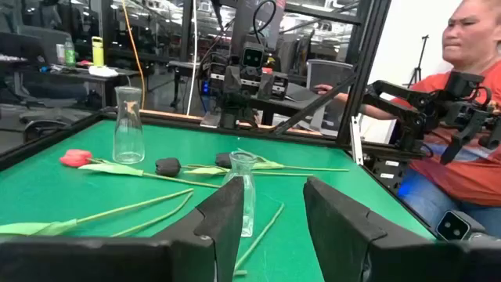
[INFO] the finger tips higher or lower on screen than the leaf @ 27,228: higher
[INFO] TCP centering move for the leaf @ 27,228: left by 10.0 in and down by 4.8 in
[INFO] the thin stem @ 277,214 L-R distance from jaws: right by 1.1 in
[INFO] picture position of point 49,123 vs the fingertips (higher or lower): higher
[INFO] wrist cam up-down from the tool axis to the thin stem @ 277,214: down by 7.2 in
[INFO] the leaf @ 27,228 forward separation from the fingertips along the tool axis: 4.9 in
